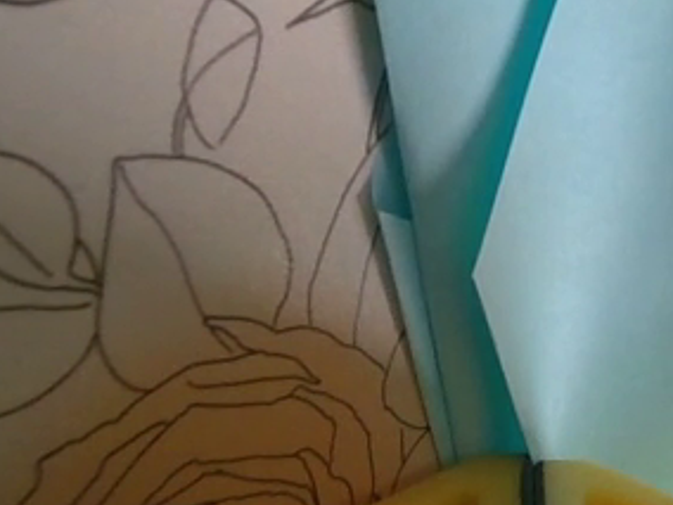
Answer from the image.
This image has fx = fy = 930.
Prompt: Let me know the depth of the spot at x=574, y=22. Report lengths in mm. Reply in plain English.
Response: The spot at x=574, y=22 is at a depth of 81mm.

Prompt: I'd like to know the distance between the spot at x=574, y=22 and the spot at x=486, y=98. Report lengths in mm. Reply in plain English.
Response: The segment joining the spot at x=574, y=22 and the spot at x=486, y=98 has a length of 12mm.

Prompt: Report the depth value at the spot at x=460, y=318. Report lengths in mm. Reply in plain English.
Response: From the viewpoint of this photo, the spot at x=460, y=318 is 84mm away.

